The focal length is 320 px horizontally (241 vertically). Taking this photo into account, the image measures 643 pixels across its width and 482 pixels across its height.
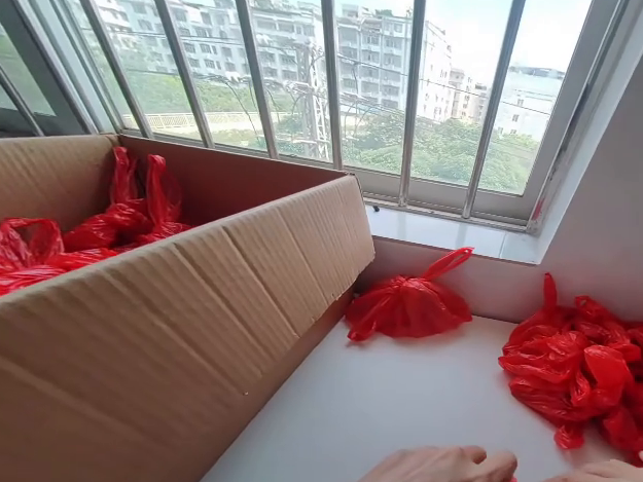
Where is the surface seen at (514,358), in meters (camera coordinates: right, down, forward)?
(0.238, 0.203, 0.355)

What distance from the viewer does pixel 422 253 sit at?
1.696ft

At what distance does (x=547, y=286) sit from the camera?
0.407 meters

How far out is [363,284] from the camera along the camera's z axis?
1.969 feet

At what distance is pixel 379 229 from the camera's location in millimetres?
722

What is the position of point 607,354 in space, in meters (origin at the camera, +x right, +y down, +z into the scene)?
(0.269, 0.144, 0.230)

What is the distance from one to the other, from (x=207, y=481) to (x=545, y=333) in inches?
17.38

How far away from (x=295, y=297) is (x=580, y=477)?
0.301m

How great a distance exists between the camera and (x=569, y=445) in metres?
0.244

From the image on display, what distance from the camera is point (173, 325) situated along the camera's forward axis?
0.244m

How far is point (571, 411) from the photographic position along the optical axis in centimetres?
27.5

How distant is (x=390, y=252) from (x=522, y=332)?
27.6 centimetres

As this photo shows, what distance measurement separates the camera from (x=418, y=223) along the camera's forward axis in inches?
26.24

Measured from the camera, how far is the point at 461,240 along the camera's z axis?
62.2 centimetres

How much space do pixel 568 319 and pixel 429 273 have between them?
251mm

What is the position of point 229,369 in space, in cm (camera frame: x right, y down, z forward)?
(-6.4, 12.3, 26.6)
